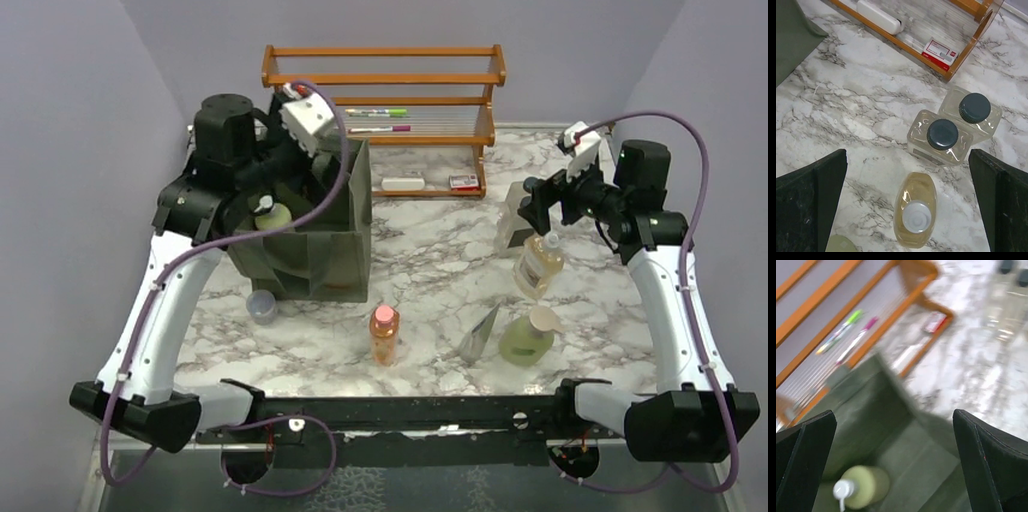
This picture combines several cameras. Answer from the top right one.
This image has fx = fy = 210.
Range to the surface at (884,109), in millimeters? Looks like 425 millimeters.
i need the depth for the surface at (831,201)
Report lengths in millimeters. It's about 124 millimeters away.
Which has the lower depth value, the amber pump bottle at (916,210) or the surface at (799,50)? I'd say the amber pump bottle at (916,210).
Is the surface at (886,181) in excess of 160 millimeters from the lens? Yes.
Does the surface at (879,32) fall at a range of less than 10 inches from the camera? No.
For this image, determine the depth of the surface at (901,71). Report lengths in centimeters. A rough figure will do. 44 centimeters, roughly.
